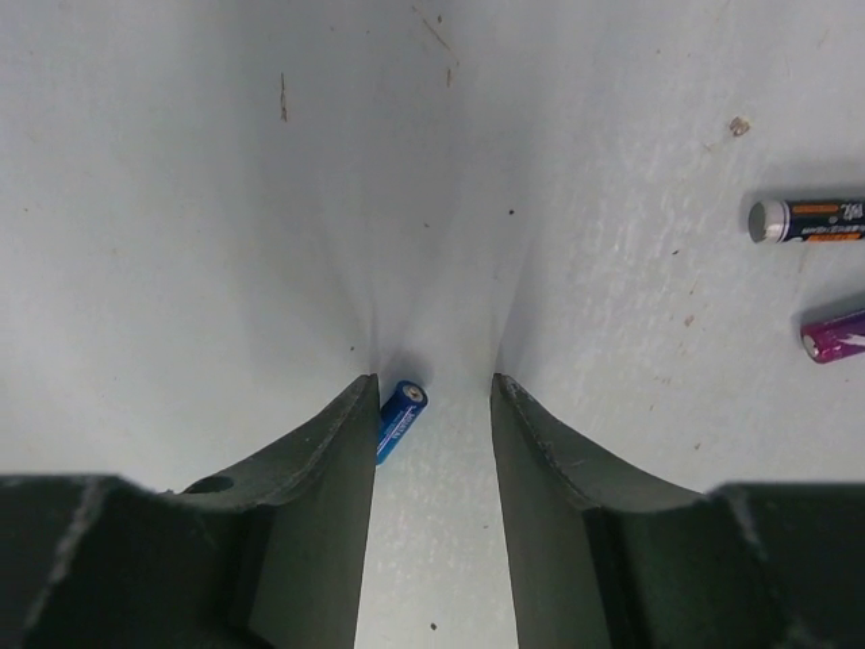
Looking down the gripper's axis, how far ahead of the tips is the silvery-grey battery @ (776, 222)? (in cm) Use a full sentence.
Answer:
The along-axis distance from the fingertips to the silvery-grey battery @ (776, 222) works out to 1.0 cm.
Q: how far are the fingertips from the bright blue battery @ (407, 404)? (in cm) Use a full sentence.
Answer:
The straight-line distance between the gripper tips and the bright blue battery @ (407, 404) is 0.9 cm.
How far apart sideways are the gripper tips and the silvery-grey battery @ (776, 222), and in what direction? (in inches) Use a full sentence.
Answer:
With respect to the gripper tips, the lateral displacement of the silvery-grey battery @ (776, 222) is 3.0 in right.
